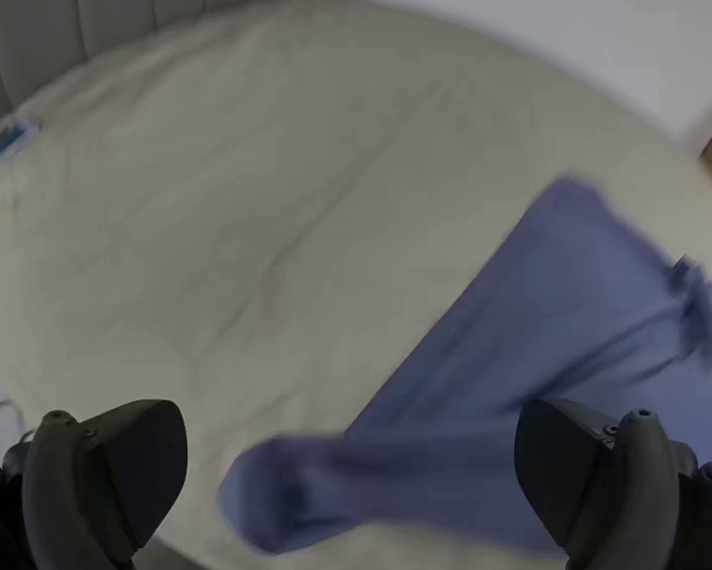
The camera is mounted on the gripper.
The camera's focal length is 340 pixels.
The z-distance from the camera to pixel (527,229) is 30.6 cm.
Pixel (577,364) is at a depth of 23.3 cm.
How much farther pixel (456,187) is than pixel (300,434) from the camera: 13.7 cm.
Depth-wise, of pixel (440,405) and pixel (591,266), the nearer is pixel (440,405).
